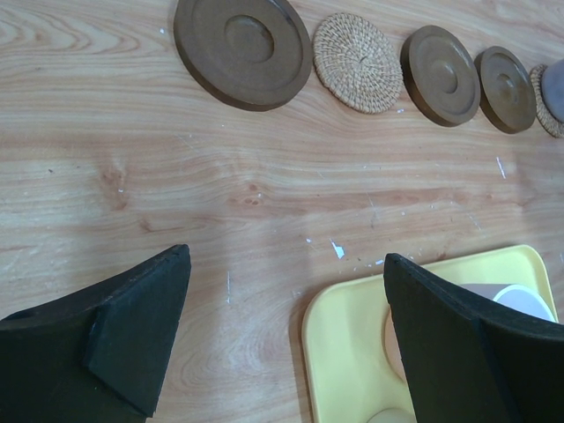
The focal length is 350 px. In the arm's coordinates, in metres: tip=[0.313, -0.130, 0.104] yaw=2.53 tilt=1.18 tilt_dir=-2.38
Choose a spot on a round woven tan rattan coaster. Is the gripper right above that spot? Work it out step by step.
Round woven tan rattan coaster: pixel (355, 57)
Spot straight below the gripper: (226, 273)
Offset right in the picture ≈ 0.101 m
Offset up in the picture ≈ 0.200 m
Picture right, in the arm's axes = (cos(yaw), sin(yaw)) = (cos(2.53), sin(2.53)) = (-0.819, 0.574)
Picture up, in the arm's axes = (-sin(yaw), cos(yaw)) = (-0.574, -0.819)
Move = offset right × picture right + offset up × picture up = 0.101 × (-0.819, 0.574) + 0.200 × (-0.574, -0.819) = (-0.198, -0.106) m
Target = tip + move = (0.313, -0.130) + (-0.198, -0.106) = (0.115, -0.236) m
Distance to move = √((-0.198)² + (-0.106)²) = 0.225 m
Lined up (within 0.02 m)? 0.225 ≥ 0.02, so no
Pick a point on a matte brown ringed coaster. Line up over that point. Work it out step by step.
Matte brown ringed coaster: pixel (245, 48)
Spot straight below the gripper: (226, 273)
Offset right in the picture ≈ -0.003 m
Offset up in the picture ≈ 0.169 m
Picture right, in the arm's axes = (cos(yaw), sin(yaw)) = (cos(2.53), sin(2.53)) = (-0.819, 0.574)
Picture up, in the arm's axes = (-sin(yaw), cos(yaw)) = (-0.574, -0.819)
Move = offset right × picture right + offset up × picture up = -0.003 × (-0.819, 0.574) + 0.169 × (-0.574, -0.819) = (-0.095, -0.140) m
Target = tip + move = (0.313, -0.130) + (-0.095, -0.140) = (0.218, -0.270) m
Distance to move = √((-0.095)² + (-0.140)²) = 0.169 m
Lined up before the move (within 0.02 m)? 0.169 ≥ 0.02, so no
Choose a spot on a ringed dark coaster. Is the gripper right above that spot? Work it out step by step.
Ringed dark coaster: pixel (508, 92)
Spot straight below the gripper: (226, 273)
Offset right in the picture ≈ 0.330 m
Offset up in the picture ≈ 0.239 m
Picture right, in the arm's axes = (cos(yaw), sin(yaw)) = (cos(2.53), sin(2.53)) = (-0.819, 0.574)
Picture up, in the arm's axes = (-sin(yaw), cos(yaw)) = (-0.574, -0.819)
Move = offset right × picture right + offset up × picture up = 0.330 × (-0.819, 0.574) + 0.239 × (-0.574, -0.819) = (-0.407, -0.006) m
Target = tip + move = (0.313, -0.130) + (-0.407, -0.006) = (-0.094, -0.136) m
Distance to move = √((-0.407)² + (-0.006)²) = 0.407 m
Lined up (within 0.02 m)? 0.407 ≥ 0.02, so no
